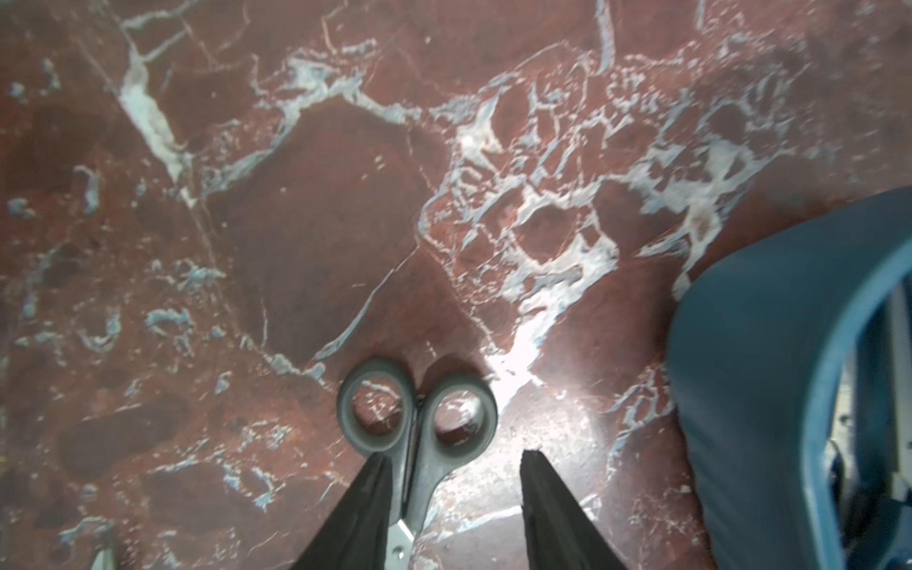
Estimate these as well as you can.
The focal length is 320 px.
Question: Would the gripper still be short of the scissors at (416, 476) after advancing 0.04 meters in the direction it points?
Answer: No

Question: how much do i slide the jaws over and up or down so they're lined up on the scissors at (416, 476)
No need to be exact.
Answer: 0.02 meters to the left, then 0.04 meters down

